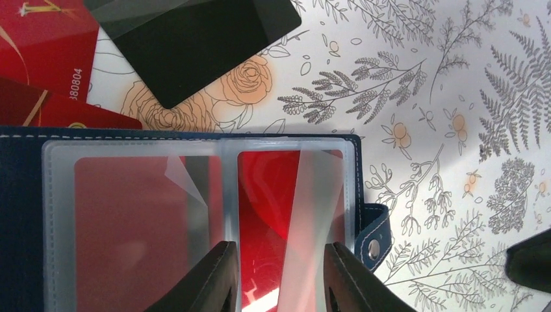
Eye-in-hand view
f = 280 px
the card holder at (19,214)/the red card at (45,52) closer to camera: The card holder
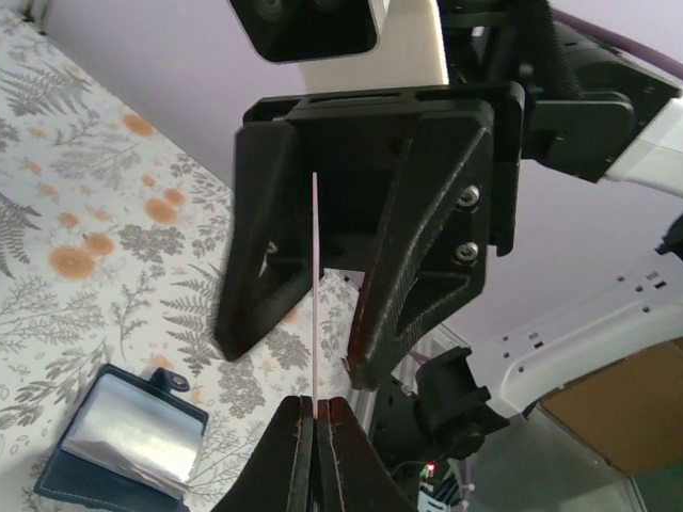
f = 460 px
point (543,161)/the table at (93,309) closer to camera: Point (543,161)
